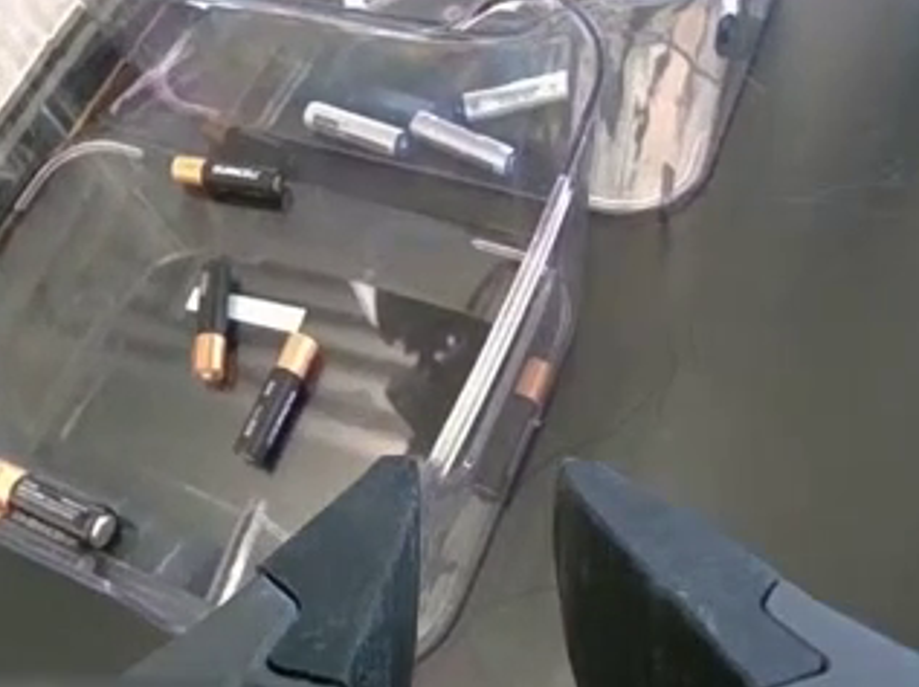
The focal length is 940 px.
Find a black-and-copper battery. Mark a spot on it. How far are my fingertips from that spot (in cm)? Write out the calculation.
Where the fingertips would meet: pixel (489, 506), depth ~ 11.0 cm
Black-and-copper battery: pixel (282, 395), depth ~ 30.3 cm
Ahead = object depth - fingertip depth = 30.3 - 11.0 = 19.3 cm
Right of the fingertips ~ -4.9 cm
Down from the fingertips ~ -0.2 cm
Straight-line distance = sqrt(ahead**2 + right**2 + down**2) = sqrt(19.3**2 + (-4.9)**2 + (-0.2)**2) = 19.9 cm
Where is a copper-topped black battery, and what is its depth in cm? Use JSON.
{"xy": [236, 184], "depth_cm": 34.7}
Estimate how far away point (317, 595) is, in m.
0.070
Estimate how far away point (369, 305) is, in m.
0.321
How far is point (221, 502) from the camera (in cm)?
30.0
